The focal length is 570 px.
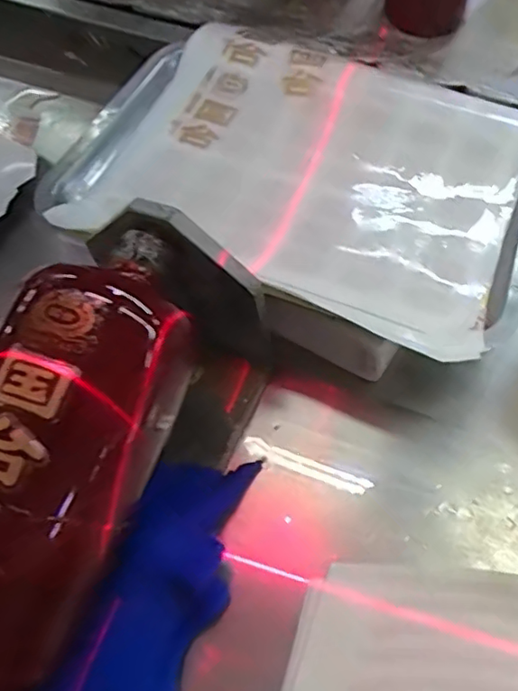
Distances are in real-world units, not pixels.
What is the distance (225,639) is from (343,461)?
0.112 m

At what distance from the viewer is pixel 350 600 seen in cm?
30.7

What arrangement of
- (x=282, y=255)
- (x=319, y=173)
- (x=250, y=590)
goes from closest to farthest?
1. (x=250, y=590)
2. (x=282, y=255)
3. (x=319, y=173)

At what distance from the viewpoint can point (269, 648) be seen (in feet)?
0.980

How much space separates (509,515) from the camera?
31.3 cm

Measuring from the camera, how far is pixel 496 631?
0.288 meters

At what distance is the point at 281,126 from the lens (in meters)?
0.404

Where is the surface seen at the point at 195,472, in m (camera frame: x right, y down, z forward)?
(-0.032, 0.069, 0.325)

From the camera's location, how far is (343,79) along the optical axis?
1.339 ft

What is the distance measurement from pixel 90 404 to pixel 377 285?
175mm

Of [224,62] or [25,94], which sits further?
[25,94]

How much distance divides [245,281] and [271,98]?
0.191 meters

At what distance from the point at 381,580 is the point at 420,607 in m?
0.025

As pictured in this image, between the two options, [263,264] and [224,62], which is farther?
[224,62]

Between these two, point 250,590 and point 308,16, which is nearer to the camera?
point 250,590

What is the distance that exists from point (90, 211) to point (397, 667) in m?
0.320

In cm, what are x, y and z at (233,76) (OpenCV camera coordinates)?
(-1.6, -19.9, 42.7)

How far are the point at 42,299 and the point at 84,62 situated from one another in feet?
1.260

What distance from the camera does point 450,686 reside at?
28.1cm

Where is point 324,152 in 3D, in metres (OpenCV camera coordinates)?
(0.047, -0.135, 0.394)

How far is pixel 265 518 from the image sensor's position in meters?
0.329

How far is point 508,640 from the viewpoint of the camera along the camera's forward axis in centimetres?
28.5

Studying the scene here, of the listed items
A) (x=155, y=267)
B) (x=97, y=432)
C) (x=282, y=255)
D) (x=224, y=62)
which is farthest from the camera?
(x=224, y=62)
